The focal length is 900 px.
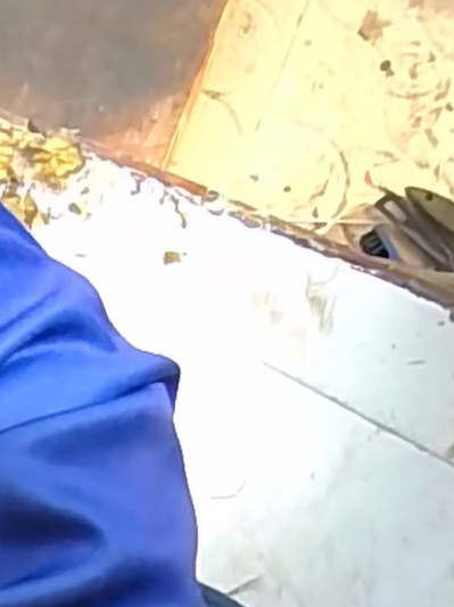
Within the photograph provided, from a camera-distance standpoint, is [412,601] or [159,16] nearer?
[412,601]

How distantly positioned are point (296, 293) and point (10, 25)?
40.3cm

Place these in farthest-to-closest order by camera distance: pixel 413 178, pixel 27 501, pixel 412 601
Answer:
pixel 413 178 > pixel 412 601 > pixel 27 501

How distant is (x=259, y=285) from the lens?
2.029 feet

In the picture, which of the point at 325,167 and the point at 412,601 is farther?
the point at 325,167

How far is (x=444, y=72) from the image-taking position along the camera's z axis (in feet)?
2.648

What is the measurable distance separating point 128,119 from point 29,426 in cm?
63.7

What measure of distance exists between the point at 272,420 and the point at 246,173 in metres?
0.269

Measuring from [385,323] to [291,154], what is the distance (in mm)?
243

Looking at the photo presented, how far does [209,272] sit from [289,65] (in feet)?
0.924

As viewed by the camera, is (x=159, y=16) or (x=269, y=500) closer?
(x=269, y=500)

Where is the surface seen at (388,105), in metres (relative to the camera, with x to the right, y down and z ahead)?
(0.142, -0.173, 0.805)

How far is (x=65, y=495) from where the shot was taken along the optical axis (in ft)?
0.484

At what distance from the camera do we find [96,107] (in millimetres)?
768

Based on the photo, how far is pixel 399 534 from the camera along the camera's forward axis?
1.893ft

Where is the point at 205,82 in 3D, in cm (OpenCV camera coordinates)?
(-1.9, -19.2, 80.3)

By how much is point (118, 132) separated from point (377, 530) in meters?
0.392

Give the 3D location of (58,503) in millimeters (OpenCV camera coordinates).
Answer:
(-28, 33, 147)

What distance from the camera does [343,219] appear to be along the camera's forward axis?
30.55 inches

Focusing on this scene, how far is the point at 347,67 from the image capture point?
0.818 meters

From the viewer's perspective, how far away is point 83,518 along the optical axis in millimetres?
146

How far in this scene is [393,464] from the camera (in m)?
0.587

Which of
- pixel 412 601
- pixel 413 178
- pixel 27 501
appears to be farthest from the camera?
pixel 413 178
